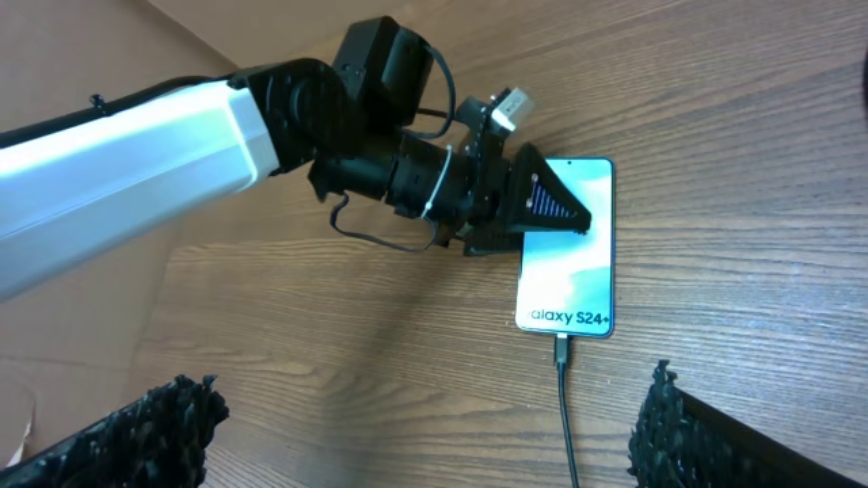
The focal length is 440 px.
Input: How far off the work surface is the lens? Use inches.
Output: 14.7 inches.
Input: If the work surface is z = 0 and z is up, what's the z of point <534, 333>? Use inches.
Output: 0.0 inches.
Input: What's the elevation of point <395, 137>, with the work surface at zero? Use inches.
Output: 6.3 inches.
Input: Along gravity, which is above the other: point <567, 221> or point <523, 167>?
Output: Point <523, 167>.
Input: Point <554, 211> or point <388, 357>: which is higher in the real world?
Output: Point <554, 211>.
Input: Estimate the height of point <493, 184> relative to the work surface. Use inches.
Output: 4.2 inches.
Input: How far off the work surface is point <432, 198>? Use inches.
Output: 5.2 inches.
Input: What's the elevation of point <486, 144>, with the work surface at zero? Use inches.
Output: 4.7 inches.
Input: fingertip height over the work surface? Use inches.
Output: 11.4 inches.
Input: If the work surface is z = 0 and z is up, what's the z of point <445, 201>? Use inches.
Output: 4.8 inches.
